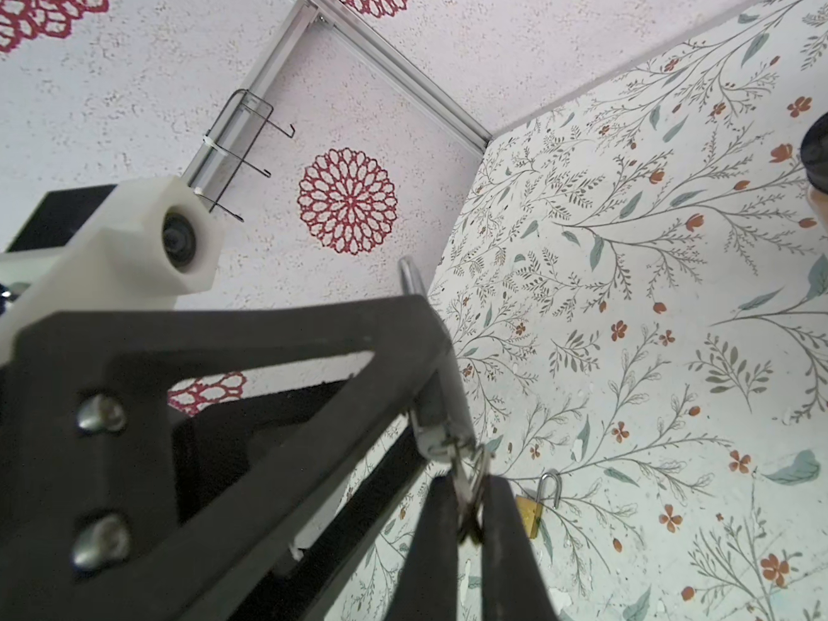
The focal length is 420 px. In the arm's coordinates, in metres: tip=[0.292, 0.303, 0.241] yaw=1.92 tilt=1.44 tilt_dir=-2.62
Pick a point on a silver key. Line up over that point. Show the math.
Silver key: pixel (463, 490)
Spot straight below the gripper: (467, 501)
Gap right in the picture ≈ 0.005 m
Gap up in the picture ≈ -0.001 m
Picture right, in the arm's axes = (cos(yaw), sin(yaw)) = (cos(1.92), sin(1.92)) = (-0.342, 0.940)
Picture up, in the arm's axes = (-sin(yaw), cos(yaw)) = (-0.940, -0.342)
Move = gap right × picture right + gap up × picture up = 0.005 × (-0.342, 0.940) + (-0.001) × (-0.940, -0.342) = (-0.001, 0.005) m
Target = tip + move = (0.292, 0.303) + (-0.001, 0.005) = (0.291, 0.308) m
Distance to move = √((-0.001)² + 0.005²) = 0.005 m
Lined up before moving (within 0.02 m)? 0.005 < 0.02, so yes
